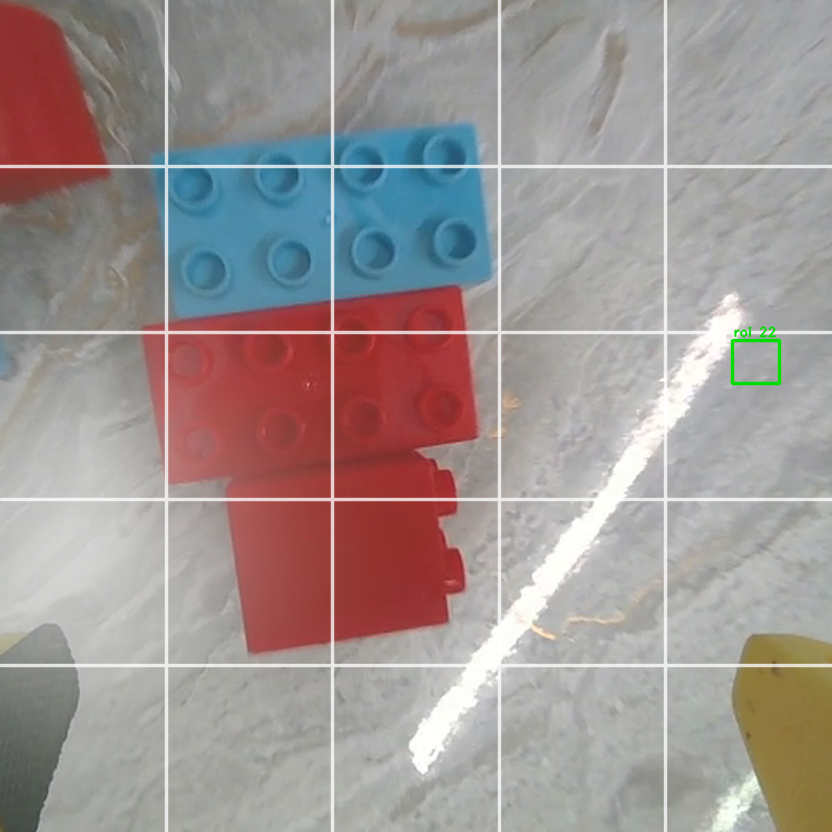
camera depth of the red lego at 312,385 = 13.5 centimetres
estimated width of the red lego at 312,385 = 3.1 centimetres
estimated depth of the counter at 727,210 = 16.2 centimetres
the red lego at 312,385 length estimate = 6.3 centimetres
